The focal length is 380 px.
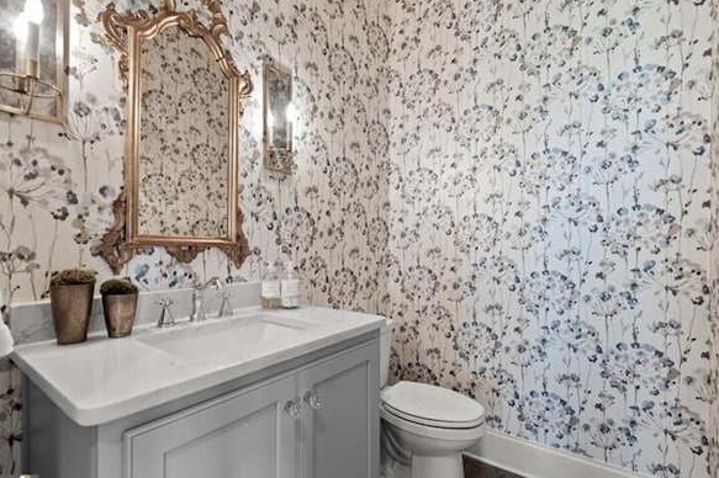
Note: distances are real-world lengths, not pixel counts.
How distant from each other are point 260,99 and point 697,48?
5.82 feet

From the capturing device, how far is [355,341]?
4.18 feet

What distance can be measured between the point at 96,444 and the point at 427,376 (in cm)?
182

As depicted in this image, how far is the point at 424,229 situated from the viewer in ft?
7.30

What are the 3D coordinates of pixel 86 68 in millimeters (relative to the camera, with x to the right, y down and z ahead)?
(-803, -503, 1103)

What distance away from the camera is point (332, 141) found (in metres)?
1.99

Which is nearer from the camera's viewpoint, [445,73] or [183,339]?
[183,339]

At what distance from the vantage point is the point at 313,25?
73.9 inches

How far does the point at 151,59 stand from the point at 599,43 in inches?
72.9

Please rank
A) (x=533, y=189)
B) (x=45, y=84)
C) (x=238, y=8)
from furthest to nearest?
(x=533, y=189)
(x=238, y=8)
(x=45, y=84)

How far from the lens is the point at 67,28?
1059 millimetres

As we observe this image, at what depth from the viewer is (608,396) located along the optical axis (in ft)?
5.52

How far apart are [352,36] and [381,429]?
2.07 m

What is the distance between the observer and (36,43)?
37.3 inches

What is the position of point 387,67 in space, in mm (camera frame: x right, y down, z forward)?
(180, -1094, 2396)

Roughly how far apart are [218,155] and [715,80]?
1913mm

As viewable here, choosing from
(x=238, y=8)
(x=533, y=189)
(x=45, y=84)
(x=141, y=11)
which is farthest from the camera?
(x=533, y=189)

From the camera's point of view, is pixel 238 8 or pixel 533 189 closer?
pixel 238 8

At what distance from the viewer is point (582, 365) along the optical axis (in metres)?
1.74

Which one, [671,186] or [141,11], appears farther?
[671,186]

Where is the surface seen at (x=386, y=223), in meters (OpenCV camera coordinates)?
(0.17, -0.10, 2.38)

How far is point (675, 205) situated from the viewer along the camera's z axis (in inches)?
61.0

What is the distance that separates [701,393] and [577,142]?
1.14m
